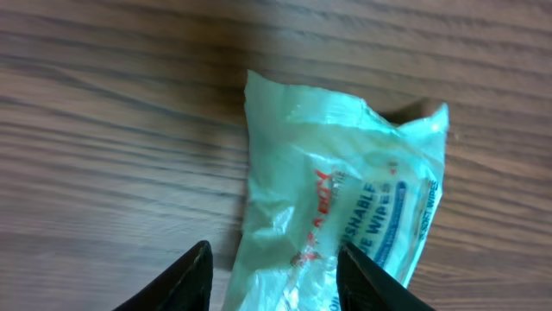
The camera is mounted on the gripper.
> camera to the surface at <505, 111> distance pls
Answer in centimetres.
12.6 centimetres.
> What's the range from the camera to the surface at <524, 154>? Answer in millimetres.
136 millimetres.
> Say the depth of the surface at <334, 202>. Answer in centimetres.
9.3 centimetres.
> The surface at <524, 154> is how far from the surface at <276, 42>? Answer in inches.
5.3 inches.
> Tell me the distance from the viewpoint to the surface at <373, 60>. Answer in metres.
0.109 metres.
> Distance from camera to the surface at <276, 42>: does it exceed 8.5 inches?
Nope.
